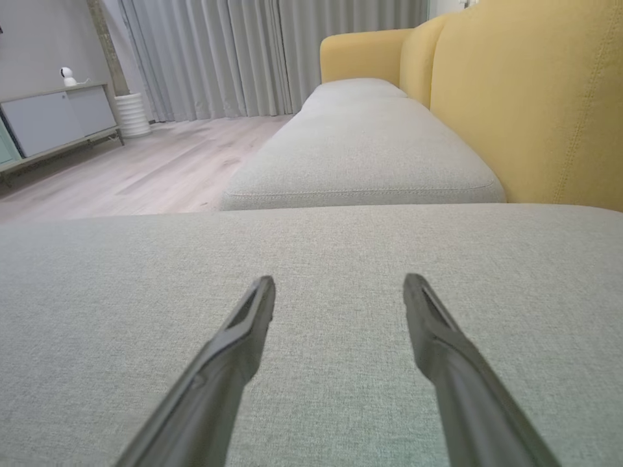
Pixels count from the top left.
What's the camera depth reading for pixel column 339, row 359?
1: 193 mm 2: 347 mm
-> 1
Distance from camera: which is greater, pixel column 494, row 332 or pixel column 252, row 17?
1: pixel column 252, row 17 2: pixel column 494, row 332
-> 1
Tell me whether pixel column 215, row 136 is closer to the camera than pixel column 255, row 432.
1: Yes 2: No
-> 2
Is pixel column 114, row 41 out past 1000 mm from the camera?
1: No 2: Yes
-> 2
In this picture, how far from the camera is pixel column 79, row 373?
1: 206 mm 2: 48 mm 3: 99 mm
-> 1
